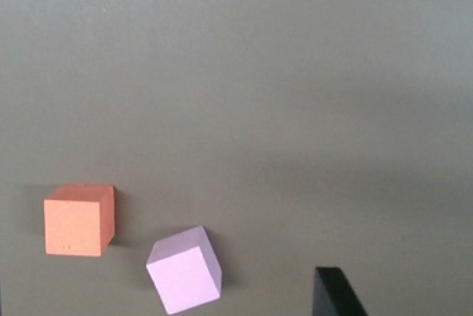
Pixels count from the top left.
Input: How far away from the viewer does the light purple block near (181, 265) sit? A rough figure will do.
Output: The light purple block near (181, 265) appears at a camera distance of 55 centimeters.
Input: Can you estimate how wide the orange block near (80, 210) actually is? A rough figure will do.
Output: The width across the orange block near (80, 210) works out to 7 centimeters.
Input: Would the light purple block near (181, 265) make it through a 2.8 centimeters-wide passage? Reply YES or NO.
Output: NO
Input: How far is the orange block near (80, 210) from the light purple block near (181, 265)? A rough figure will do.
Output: The actual distance between the orange block near (80, 210) and the light purple block near (181, 265) is close to 12 centimeters.
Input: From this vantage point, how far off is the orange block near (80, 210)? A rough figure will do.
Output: The orange block near (80, 210) lies at roughly 56 centimeters from the camera.
